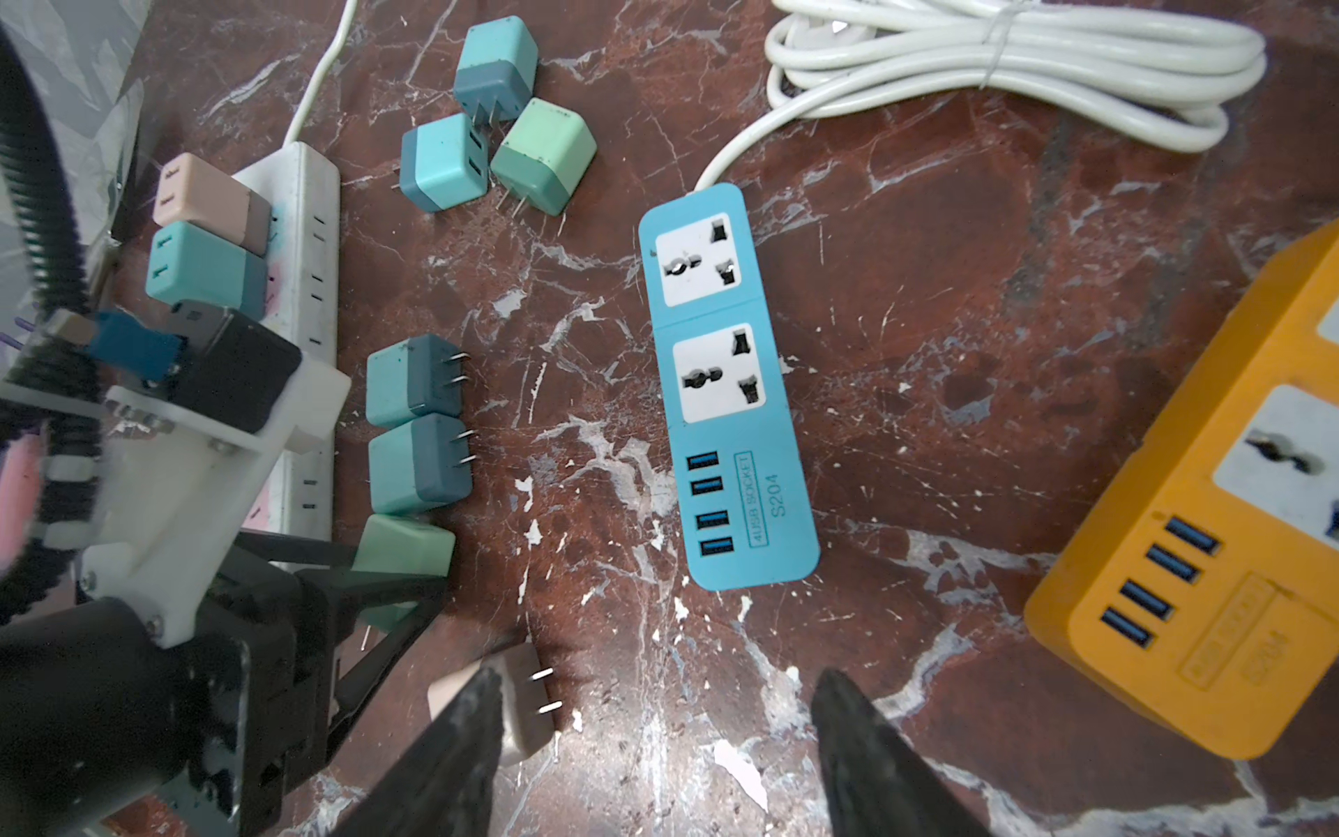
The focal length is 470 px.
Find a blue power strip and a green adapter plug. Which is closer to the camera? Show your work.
Blue power strip: at (750, 536), depth: about 17.7 cm
Green adapter plug: at (541, 161), depth: about 25.1 cm
Compare the depths: 17.7 < 25.1
Closer to the camera: blue power strip
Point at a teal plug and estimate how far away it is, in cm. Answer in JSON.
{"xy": [202, 268], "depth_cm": 26.8}
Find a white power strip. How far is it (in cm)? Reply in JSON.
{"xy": [295, 178], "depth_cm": 31.5}
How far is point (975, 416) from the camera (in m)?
0.189
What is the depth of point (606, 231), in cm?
26.3
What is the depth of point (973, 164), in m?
0.207
